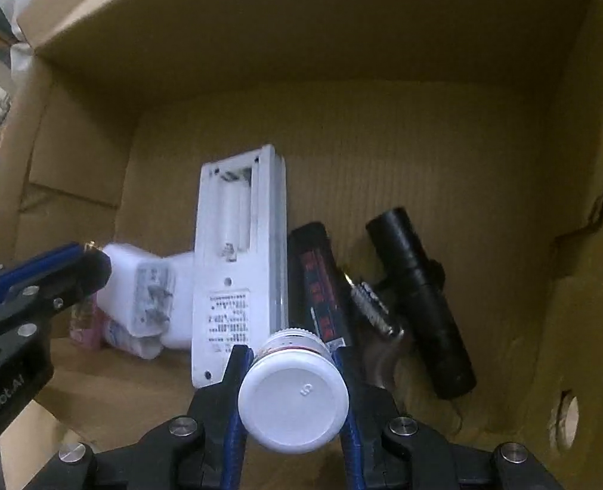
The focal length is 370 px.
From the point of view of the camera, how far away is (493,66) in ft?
0.471

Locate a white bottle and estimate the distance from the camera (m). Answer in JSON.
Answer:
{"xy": [294, 404], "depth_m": 0.081}

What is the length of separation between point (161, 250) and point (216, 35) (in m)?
0.134

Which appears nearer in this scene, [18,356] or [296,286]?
[18,356]

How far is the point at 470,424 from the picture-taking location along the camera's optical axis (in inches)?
5.55

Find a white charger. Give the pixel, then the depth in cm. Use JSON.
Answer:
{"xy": [145, 291], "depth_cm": 17.5}

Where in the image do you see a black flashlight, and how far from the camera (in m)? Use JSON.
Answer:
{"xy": [422, 306], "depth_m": 0.148}

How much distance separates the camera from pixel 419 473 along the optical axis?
0.196 feet

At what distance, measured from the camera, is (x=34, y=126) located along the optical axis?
0.562 ft

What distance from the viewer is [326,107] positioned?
0.194 m

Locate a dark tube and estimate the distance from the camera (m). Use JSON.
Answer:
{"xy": [321, 288], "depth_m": 0.162}

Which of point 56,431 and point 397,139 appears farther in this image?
point 56,431

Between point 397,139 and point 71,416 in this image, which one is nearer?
point 71,416

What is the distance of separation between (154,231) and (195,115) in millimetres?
82

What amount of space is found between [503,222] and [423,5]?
10.2cm

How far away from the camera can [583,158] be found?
0.353ft

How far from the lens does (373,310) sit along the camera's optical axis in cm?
15.5

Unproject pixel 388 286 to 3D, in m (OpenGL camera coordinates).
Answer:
(0.041, -0.019, -0.168)

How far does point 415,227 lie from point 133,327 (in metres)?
0.150

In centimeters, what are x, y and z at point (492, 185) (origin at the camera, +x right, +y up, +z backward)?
(9.1, 3.0, -15.7)

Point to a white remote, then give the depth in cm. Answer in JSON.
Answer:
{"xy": [240, 264], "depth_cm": 17.2}

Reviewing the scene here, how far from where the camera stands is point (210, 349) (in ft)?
0.541
